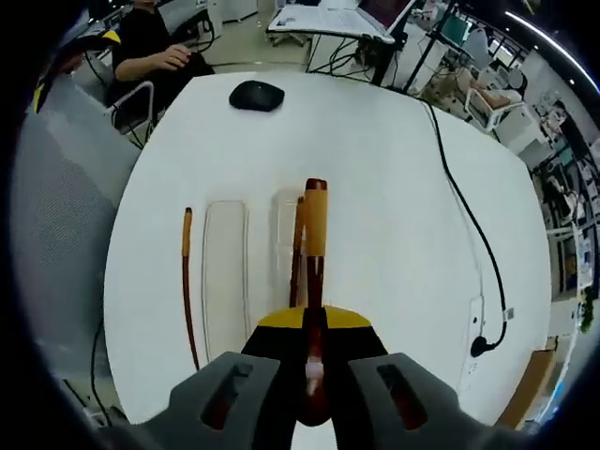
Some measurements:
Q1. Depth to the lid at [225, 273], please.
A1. 19.9 centimeters

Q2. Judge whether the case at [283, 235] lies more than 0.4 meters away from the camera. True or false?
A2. false

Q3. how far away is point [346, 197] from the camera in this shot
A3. 24.8 centimeters

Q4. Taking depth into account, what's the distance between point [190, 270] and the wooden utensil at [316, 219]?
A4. 16.8 centimeters

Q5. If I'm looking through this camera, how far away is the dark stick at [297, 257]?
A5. 20.9 centimeters

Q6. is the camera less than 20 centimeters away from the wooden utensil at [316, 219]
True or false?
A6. true

